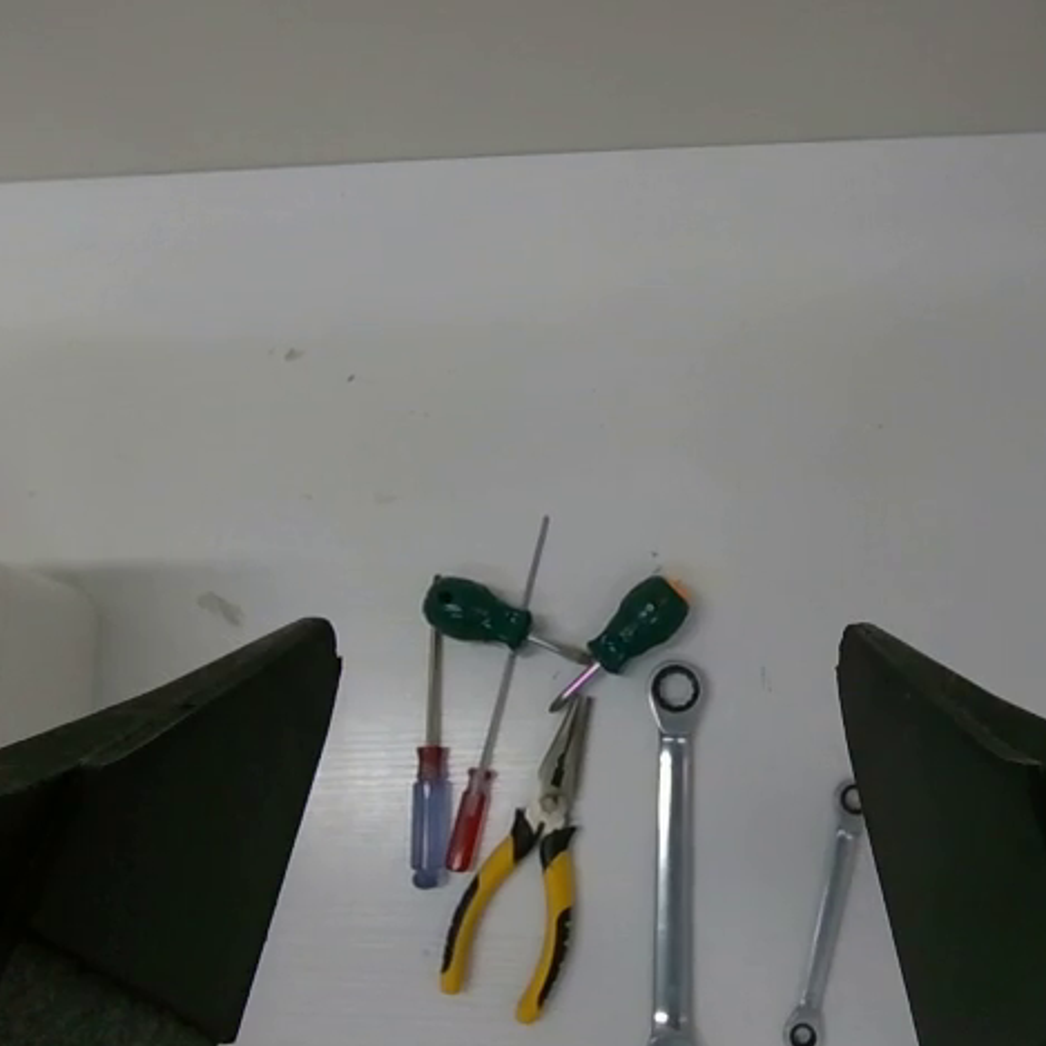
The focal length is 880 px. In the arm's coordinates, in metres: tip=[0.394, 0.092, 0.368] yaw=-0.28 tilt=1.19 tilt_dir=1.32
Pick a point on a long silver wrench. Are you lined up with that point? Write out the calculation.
Long silver wrench: at (670, 870)
Going straight down, the gripper lands at: (655, 764)
Offset right in the image ≈ 0.008 m
Offset up in the image ≈ -0.055 m
Image right, in the arm's axes = (cos(yaw), sin(yaw)) = (cos(-0.28), sin(-0.28)) = (0.961, -0.276)
Image up, in the arm's axes = (-sin(yaw), cos(yaw)) = (0.276, 0.961)
Move = offset right × image right + offset up × image up = 0.008 × (0.961, -0.276) + (-0.055) × (0.276, 0.961) = (-0.007, -0.055) m
New position = tip + move = (0.394, 0.092) + (-0.007, -0.055) = (0.387, 0.037) m
Distance to move = √((-0.007)² + (-0.055)²) = 0.055 m
Lined up (within 0.02 m)? 0.055 ≥ 0.02, so no
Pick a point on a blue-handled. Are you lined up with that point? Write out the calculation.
Blue-handled: at (427, 819)
Going straight down, the gripper lands at: (655, 764)
Offset right in the image ≈ -0.123 m
Offset up in the image ≈ -0.030 m
Image right, in the arm's axes = (cos(yaw), sin(yaw)) = (cos(-0.28), sin(-0.28)) = (0.961, -0.276)
Image up, in the arm's axes = (-sin(yaw), cos(yaw)) = (0.276, 0.961)
Move = offset right × image right + offset up × image up = -0.123 × (0.961, -0.276) + (-0.030) × (0.276, 0.961) = (-0.126, 0.005) m
New position = tip + move = (0.394, 0.092) + (-0.126, 0.005) = (0.268, 0.097) m
Distance to move = √((-0.126)² + 0.005²) = 0.126 m
Lined up (within 0.02 m)? 0.126 ≥ 0.02, so no
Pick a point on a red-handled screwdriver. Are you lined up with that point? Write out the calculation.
Red-handled screwdriver: at (471, 819)
Going straight down, the gripper lands at: (655, 764)
Offset right in the image ≈ -0.100 m
Offset up in the image ≈ -0.030 m
Image right, in the arm's axes = (cos(yaw), sin(yaw)) = (cos(-0.28), sin(-0.28)) = (0.961, -0.276)
Image up, in the arm's axes = (-sin(yaw), cos(yaw)) = (0.276, 0.961)
Move = offset right × image right + offset up × image up = -0.100 × (0.961, -0.276) + (-0.030) × (0.276, 0.961) = (-0.104, -0.001) m
New position = tip + move = (0.394, 0.092) + (-0.104, -0.001) = (0.290, 0.091) m
Distance to move = √((-0.104)² + (-0.001)²) = 0.104 m
Lined up (within 0.02 m)? 0.104 ≥ 0.02, so no
